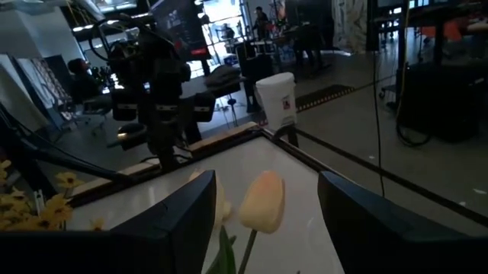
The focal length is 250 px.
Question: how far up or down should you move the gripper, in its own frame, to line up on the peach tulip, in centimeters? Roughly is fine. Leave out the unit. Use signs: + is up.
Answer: -5

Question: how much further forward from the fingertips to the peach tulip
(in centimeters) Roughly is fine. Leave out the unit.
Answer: 6

